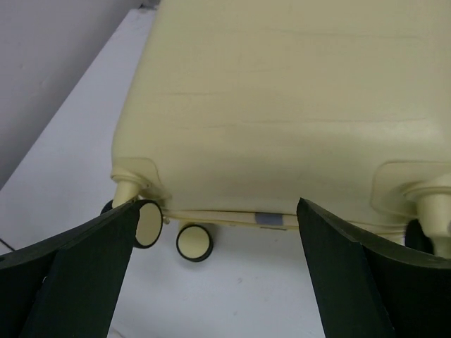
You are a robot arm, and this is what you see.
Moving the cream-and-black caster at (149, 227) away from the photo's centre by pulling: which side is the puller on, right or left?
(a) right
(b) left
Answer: (b)
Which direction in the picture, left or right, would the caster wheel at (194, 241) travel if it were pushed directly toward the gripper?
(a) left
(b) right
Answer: (b)
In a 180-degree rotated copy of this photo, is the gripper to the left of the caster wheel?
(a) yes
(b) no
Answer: (a)
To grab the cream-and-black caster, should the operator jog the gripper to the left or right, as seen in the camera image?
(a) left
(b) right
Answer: (a)
